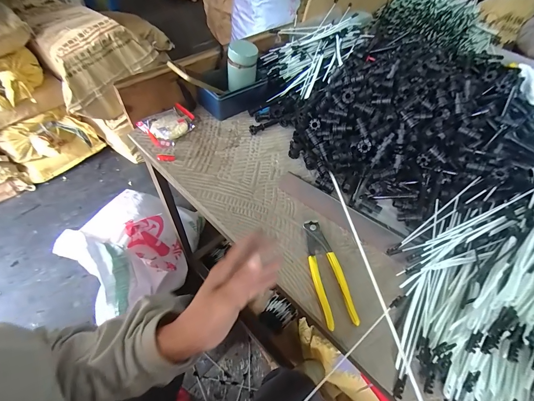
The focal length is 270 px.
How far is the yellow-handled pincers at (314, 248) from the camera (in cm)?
40.5
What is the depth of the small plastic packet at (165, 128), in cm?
56.2
